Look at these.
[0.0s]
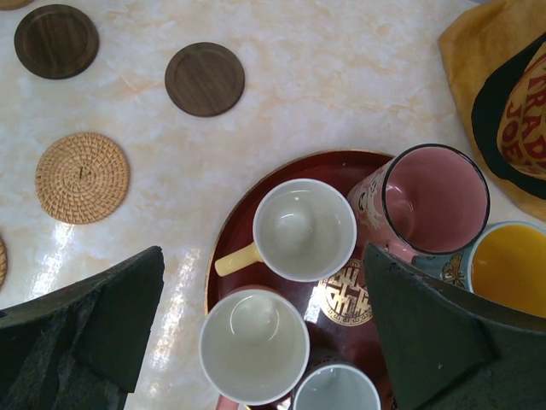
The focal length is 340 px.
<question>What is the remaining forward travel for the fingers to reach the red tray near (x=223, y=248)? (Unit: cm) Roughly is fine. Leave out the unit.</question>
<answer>11</answer>
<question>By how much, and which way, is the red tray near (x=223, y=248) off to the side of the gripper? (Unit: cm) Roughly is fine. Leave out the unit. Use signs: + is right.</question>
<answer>-5</answer>
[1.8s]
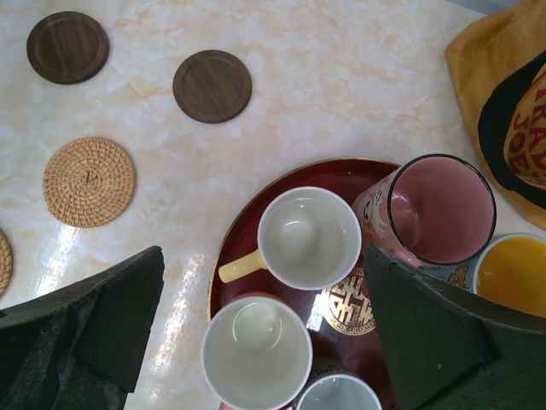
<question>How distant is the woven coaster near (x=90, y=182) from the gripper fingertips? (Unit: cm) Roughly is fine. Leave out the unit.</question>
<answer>29</answer>
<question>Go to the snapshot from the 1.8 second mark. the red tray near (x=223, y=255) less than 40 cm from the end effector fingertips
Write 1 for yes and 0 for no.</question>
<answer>1</answer>
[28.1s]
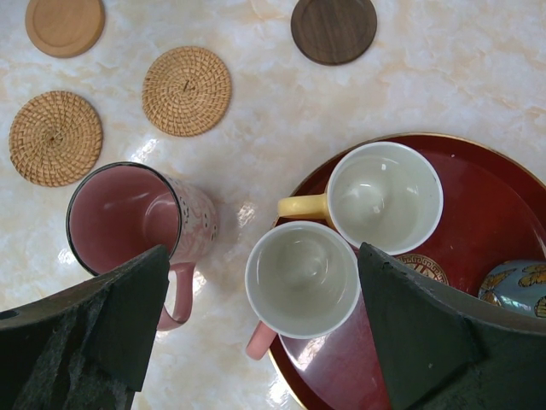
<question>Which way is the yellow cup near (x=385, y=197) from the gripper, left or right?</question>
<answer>right</answer>
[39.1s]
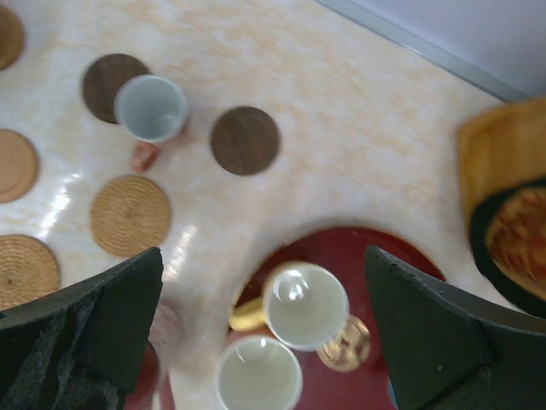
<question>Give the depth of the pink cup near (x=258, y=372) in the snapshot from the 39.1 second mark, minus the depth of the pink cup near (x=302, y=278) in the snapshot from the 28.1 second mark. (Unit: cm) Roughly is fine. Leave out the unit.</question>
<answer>5</answer>
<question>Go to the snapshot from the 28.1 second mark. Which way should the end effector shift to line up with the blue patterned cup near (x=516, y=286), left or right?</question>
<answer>right</answer>
